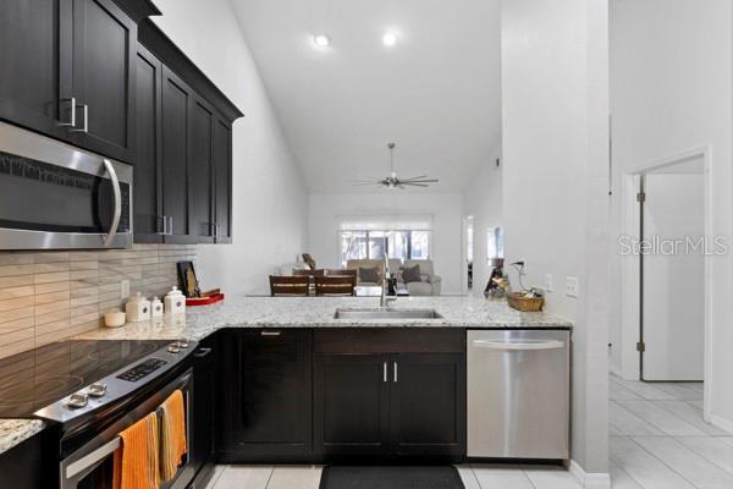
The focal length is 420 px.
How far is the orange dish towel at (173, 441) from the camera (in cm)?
168.8
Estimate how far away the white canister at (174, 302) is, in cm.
280.3
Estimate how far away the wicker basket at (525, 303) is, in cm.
280.7
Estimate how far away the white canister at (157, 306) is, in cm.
265.0
